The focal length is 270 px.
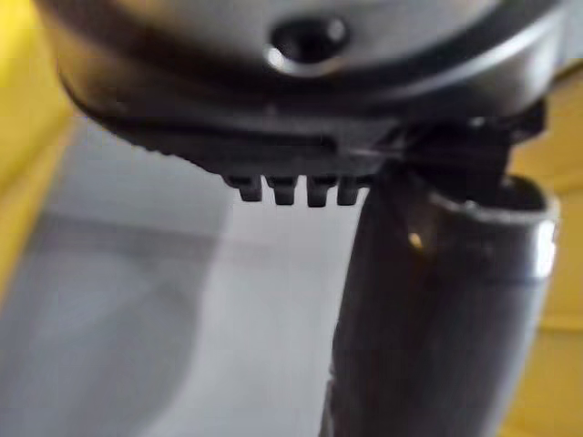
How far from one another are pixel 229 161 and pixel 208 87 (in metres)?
0.021

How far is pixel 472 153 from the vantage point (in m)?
0.050

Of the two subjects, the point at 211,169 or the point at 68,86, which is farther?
the point at 211,169

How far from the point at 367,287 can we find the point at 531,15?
5.4 centimetres

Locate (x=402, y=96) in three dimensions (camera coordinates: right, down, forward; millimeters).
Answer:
(17, -24, 47)

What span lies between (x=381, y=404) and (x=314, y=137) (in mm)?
61

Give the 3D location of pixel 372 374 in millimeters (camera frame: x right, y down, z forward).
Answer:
(16, 33, 63)

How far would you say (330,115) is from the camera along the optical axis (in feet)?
0.164

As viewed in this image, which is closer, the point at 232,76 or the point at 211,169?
the point at 232,76

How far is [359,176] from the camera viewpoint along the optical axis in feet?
0.245

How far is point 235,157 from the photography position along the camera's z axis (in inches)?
2.54

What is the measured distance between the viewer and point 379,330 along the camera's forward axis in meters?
0.060

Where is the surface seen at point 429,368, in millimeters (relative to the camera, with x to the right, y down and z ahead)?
(25, 27, 53)

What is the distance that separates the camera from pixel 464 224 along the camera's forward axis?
0.045 metres

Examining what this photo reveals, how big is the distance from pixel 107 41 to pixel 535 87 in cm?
7.1

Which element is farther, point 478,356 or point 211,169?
point 211,169

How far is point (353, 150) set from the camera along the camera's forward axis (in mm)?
58

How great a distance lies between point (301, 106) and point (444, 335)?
0.049m

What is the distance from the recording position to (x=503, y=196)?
0.152 ft

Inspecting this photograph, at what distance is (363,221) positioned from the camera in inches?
2.46
